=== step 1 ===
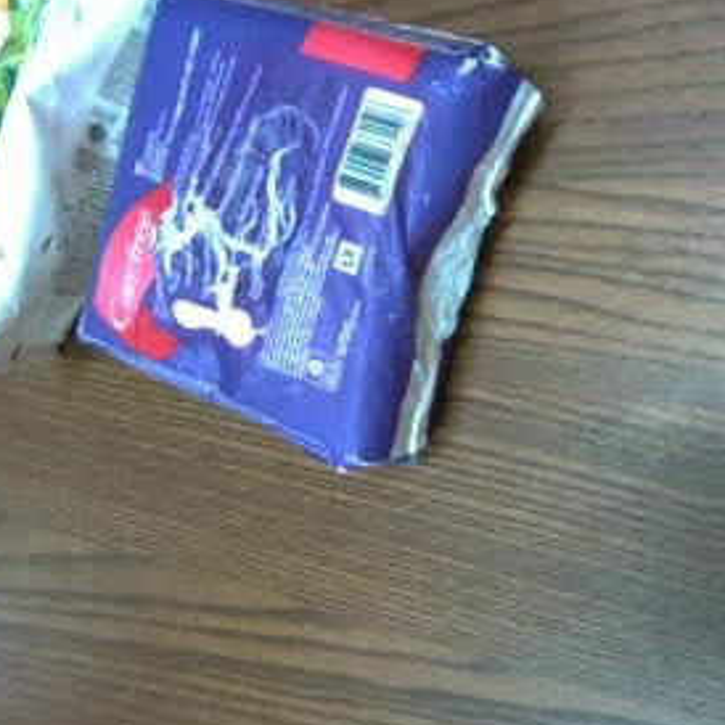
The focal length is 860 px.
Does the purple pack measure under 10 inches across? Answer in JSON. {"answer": true}
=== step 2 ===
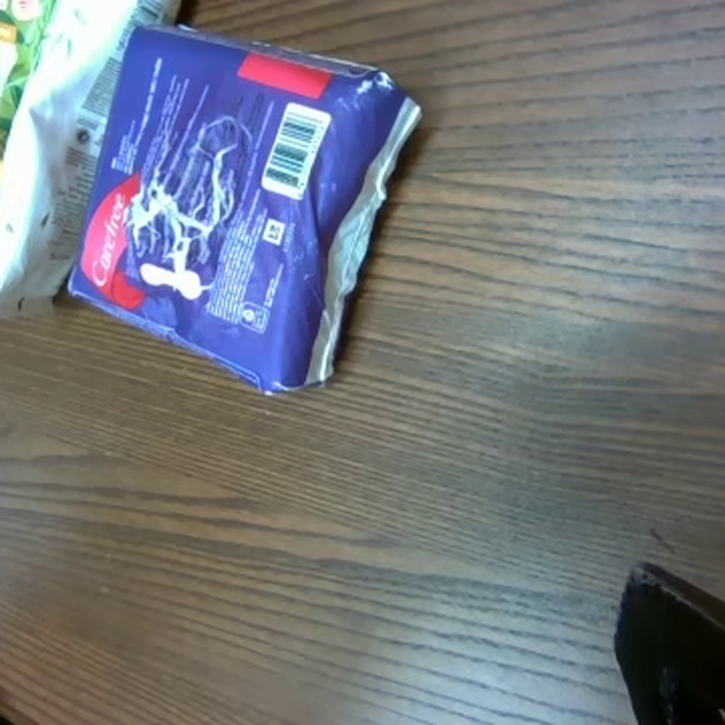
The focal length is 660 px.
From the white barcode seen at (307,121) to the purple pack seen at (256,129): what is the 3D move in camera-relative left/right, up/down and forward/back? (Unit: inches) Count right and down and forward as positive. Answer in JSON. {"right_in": -0.7, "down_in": 0.0, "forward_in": 0.3}
